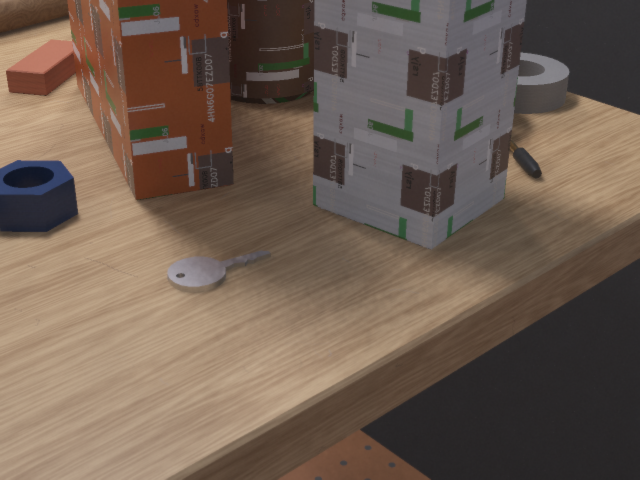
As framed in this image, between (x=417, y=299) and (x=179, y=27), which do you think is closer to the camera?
(x=417, y=299)

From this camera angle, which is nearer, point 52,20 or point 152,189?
point 152,189

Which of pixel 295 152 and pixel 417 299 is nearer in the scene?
pixel 417 299

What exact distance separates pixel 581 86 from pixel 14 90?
0.605 m

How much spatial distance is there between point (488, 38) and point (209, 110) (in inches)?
5.71

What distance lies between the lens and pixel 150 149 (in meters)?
0.497

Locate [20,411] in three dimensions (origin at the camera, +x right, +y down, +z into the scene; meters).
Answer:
(-0.109, 0.063, 0.360)

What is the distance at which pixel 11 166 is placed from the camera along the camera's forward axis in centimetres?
49.4

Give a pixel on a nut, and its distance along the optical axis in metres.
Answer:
(38, 200), 0.469 metres

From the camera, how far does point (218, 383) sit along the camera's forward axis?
1.232ft

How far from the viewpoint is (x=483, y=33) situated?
43.8 centimetres

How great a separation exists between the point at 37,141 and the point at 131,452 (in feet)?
0.928

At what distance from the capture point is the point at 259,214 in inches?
19.52

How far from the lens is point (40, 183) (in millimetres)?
499

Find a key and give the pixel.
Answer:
[207, 271]

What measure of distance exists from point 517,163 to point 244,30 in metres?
0.184

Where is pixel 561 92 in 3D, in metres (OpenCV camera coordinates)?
(0.152, -0.093, 0.621)

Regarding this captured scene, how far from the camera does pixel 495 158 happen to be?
0.489 meters

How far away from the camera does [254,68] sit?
1.998 feet
